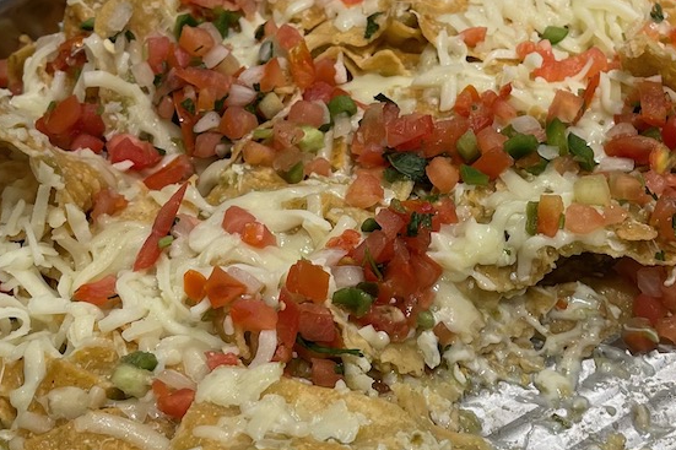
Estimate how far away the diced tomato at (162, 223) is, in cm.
43.8
